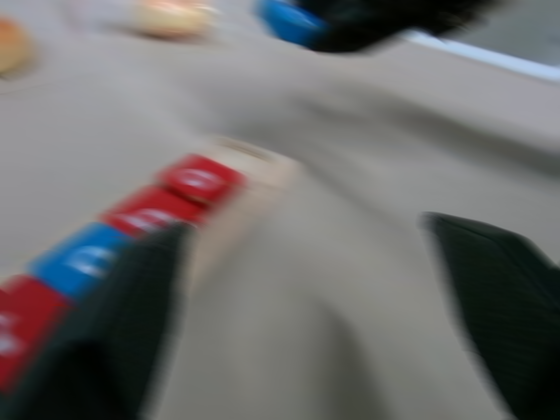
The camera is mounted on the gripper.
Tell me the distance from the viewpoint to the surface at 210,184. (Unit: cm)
18.9 centimeters.
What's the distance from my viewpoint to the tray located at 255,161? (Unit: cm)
22.9 centimeters.
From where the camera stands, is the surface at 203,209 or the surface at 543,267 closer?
The surface at 543,267.
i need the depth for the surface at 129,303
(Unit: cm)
6.4 centimeters.
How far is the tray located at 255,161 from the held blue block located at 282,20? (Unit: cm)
8.5 centimeters.
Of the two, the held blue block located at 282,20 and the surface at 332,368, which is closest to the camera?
The surface at 332,368.
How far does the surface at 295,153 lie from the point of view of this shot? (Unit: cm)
24.2 centimeters.
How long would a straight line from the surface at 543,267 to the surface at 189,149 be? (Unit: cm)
20.8 centimeters.
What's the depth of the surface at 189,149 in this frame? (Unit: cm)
23.2 centimeters.
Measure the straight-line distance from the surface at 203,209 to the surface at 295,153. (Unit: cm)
9.0 centimeters.
